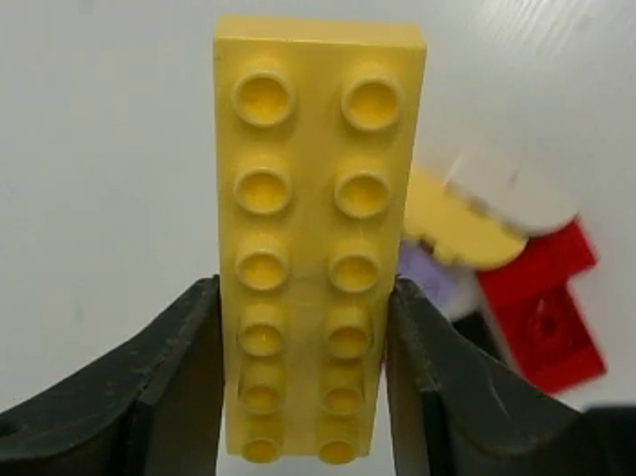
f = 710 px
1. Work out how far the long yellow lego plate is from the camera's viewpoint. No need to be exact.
roughly 11 cm
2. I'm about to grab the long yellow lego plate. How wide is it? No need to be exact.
roughly 3 cm
